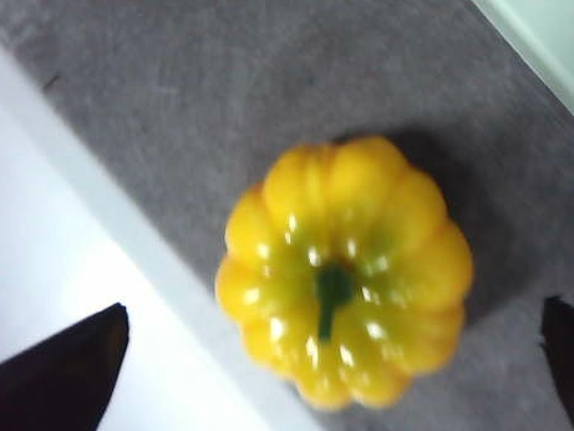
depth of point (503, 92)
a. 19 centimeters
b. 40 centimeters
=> a
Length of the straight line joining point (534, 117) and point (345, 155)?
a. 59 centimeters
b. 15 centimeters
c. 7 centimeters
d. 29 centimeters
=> c
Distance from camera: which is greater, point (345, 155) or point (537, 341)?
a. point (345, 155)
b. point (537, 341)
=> b
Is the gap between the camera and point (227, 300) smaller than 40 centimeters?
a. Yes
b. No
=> a
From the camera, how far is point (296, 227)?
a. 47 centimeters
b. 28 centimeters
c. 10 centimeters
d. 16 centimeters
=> d
